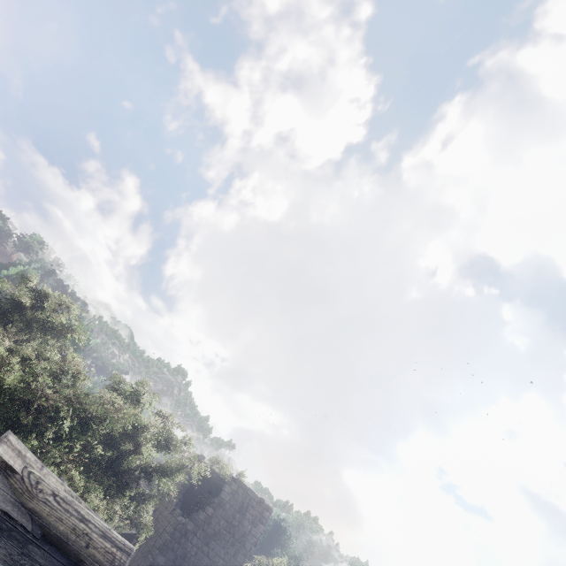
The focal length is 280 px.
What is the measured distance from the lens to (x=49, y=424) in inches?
314

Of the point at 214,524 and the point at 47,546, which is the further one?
the point at 214,524

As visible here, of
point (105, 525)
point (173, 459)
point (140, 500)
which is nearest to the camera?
point (105, 525)

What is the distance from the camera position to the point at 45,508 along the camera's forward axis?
3.67m

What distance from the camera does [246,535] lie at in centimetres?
2041

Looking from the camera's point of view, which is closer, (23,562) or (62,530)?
(23,562)

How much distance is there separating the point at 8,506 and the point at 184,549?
20944 millimetres

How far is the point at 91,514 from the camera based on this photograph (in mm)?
3932

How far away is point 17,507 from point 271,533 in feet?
160

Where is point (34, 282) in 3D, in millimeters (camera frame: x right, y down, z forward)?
(-16137, -29, 18344)

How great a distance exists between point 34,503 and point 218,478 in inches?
828

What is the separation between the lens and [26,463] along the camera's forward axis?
3.91 meters

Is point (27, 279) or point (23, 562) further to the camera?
point (27, 279)

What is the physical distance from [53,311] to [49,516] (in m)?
16.4

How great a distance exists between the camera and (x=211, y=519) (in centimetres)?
1969

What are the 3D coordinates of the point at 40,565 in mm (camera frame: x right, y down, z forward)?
(-2868, 3339, 3344)

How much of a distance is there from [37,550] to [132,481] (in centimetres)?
1155

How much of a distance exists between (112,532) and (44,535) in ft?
2.57

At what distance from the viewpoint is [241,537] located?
66.3 feet

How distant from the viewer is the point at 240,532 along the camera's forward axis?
66.5 ft

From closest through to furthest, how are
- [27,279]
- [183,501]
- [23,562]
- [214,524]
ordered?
[23,562]
[27,279]
[214,524]
[183,501]

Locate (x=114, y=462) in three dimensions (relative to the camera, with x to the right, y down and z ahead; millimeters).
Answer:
(-7897, 8436, 13266)

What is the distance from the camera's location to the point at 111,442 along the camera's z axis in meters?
12.8
